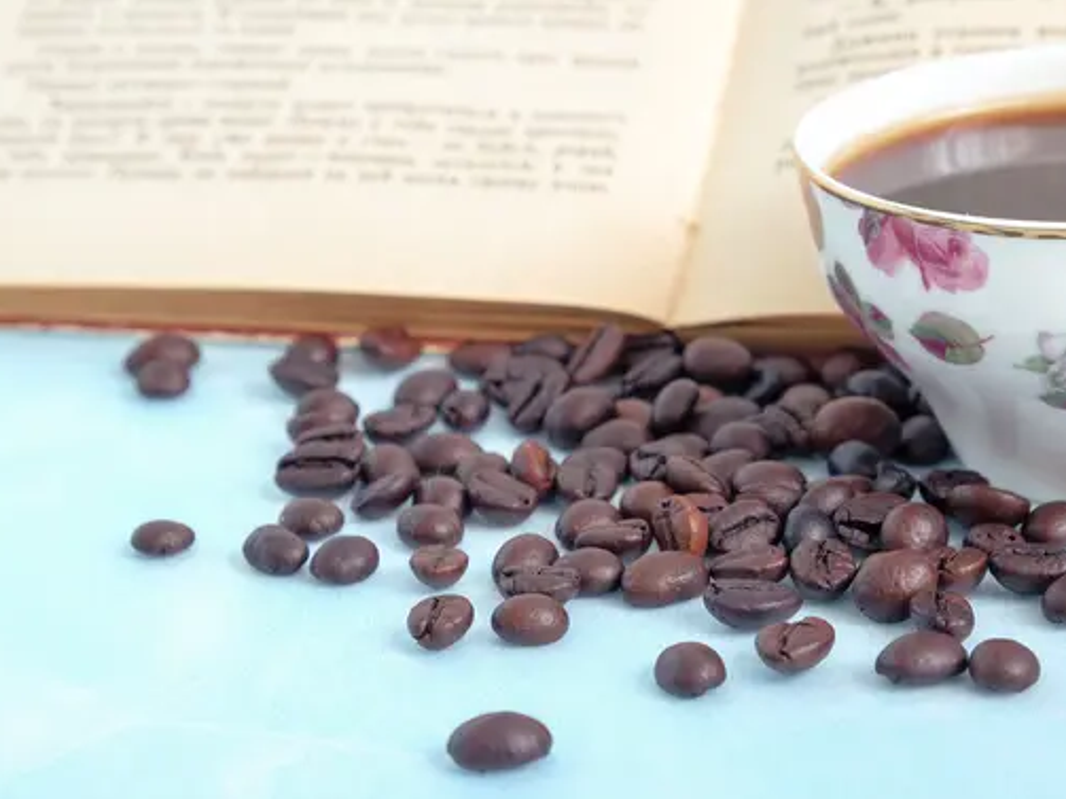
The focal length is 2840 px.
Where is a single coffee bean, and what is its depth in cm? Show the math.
Location: (499, 742)
Edge pixels: (446, 749), (549, 736)
Apparent size = √((549 - 446)² + (749 - 736)²) = 104 px
Physical size ≈ 1.2 cm
Distance from the camera = focal length × physical size / apparent size = 2840 × 1.2 / 104 = 32.8 cm
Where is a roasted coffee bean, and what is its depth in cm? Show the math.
Location: (751, 602)
Edge pixels: (702, 600), (802, 605)
Apparent size = √((802 - 702)² + (605 - 600)²) = 100 px
Physical size ≈ 1.2 cm
Distance from the camera = focal length × physical size / apparent size = 2840 × 1.2 / 100 = 34.1 cm
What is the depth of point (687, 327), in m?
0.41
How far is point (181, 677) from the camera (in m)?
0.34
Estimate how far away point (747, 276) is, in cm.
40.9
